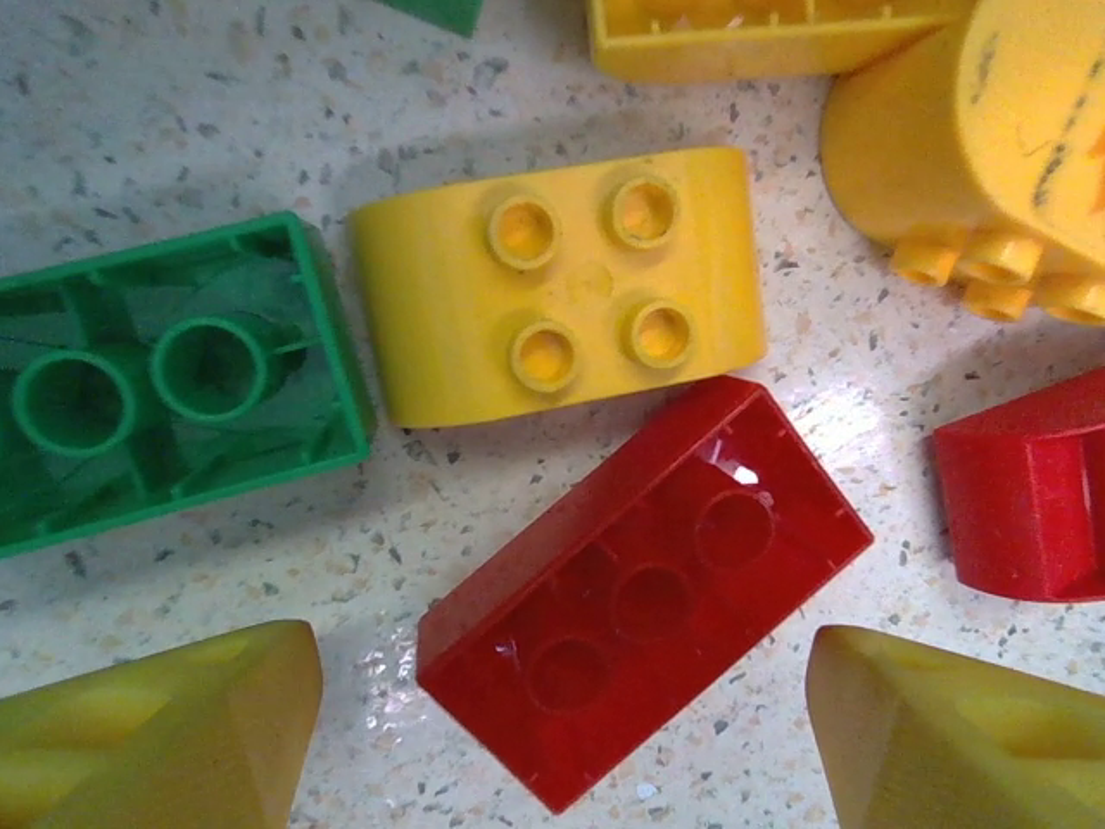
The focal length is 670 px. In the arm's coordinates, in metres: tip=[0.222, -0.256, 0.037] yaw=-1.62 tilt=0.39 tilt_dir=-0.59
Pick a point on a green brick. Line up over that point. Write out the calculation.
Green brick: at (182, 372)
Going straight down, the gripper lands at: (555, 645)
Error right in the image ≈ -0.048 m
Error up in the image ≈ 0.040 m
Image right, in the arm's axes = (cos(yaw), sin(yaw)) = (cos(-1.62), sin(-1.62)) = (-0.049, -0.999)
Image up, in the arm's axes = (-sin(yaw), cos(yaw)) = (0.999, -0.049)
Move = error right · image right + error up · image up = -0.048 · (-0.049, -0.999) + 0.040 · (0.999, -0.049) = (0.042, 0.046) m
New position = tip + move = (0.222, -0.256) + (0.042, 0.046) = (0.264, -0.210) m
Distance to move = √(0.042² + 0.046²) = 0.062 m
Lined up before moving (within 0.02 m)? 0.062 ≥ 0.02, so no
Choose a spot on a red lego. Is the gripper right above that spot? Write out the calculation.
Red lego: at (693, 543)
Going straight down, the gripper lands at: (555, 645)
Error right in the image ≈ 0.020 m
Error up in the image ≈ 0.014 m
Image right, in the arm's axes = (cos(yaw), sin(yaw)) = (cos(-1.62), sin(-1.62)) = (-0.049, -0.999)
Image up, in the arm's axes = (-sin(yaw), cos(yaw)) = (0.999, -0.049)
Move = error right · image right + error up · image up = 0.020 · (-0.049, -0.999) + 0.014 · (0.999, -0.049) = (0.013, -0.021) m
New position = tip + move = (0.222, -0.256) + (0.013, -0.021) = (0.235, -0.277) m
Distance to move = √(0.013² + (-0.021)²) = 0.025 m
Lined up (within 0.02 m)? 0.025 ≥ 0.02, so no
